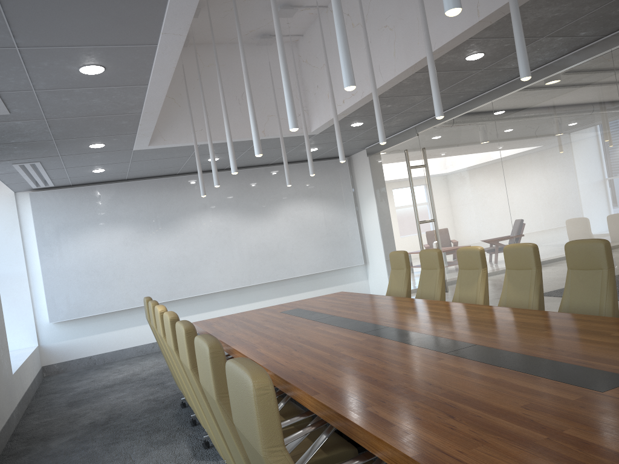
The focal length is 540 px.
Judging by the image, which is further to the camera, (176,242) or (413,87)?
(176,242)

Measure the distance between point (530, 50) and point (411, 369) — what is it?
4450mm

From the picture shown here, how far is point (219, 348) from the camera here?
2.47 metres

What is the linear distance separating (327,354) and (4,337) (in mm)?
5136

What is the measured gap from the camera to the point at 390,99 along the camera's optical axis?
7.45 metres

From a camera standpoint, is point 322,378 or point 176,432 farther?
point 176,432

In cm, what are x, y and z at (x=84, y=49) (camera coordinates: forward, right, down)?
(412, -172, -140)

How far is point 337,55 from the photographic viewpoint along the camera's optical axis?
7544 mm

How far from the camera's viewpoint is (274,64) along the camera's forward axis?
8647 mm

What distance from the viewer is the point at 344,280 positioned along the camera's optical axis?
1235 centimetres

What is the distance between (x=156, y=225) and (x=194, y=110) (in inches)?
133

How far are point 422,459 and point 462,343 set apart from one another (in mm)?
1831

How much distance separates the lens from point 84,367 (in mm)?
10276

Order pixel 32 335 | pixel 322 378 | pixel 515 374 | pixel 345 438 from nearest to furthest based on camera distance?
1. pixel 515 374
2. pixel 322 378
3. pixel 345 438
4. pixel 32 335

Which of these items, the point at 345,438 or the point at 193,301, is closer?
the point at 345,438

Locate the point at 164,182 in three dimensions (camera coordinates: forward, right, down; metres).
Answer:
(10.84, -2.93, -1.01)

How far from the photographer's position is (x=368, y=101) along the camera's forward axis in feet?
23.8

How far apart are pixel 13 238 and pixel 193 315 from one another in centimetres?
366

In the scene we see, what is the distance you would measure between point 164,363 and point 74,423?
9.57 feet

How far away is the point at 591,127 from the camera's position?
253 inches

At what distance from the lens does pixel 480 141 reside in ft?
27.1

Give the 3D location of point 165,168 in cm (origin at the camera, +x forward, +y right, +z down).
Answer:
(1007, -271, -120)

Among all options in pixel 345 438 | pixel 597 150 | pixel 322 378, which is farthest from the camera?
pixel 597 150
